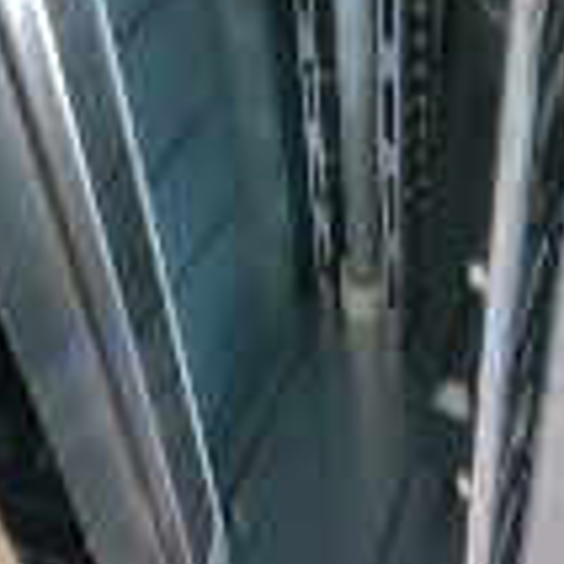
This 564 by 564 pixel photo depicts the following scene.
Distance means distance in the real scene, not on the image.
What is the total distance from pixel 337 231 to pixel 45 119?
12.2cm

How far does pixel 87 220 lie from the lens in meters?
0.11

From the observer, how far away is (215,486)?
0.19m

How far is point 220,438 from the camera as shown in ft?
0.63

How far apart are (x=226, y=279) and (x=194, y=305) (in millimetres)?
14

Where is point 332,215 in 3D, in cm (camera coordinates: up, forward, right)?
(1.6, 20.8, 1.6)

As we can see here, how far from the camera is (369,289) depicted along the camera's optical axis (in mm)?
218

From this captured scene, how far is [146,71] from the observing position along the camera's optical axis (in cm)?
13.1

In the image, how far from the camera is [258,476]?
0.20m

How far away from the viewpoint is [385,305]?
214 millimetres

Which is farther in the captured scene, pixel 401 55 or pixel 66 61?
pixel 401 55

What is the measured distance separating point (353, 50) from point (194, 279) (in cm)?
6.5

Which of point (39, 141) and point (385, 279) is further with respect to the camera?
point (385, 279)

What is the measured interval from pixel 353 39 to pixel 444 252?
0.266ft

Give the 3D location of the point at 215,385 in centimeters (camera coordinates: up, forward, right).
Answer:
(-2.2, 18.2, -1.8)

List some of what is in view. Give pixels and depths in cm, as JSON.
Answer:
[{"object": "slotted rail", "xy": [385, 114], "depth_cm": 18.2}]

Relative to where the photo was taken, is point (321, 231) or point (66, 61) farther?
point (321, 231)

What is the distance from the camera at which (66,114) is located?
0.10 meters
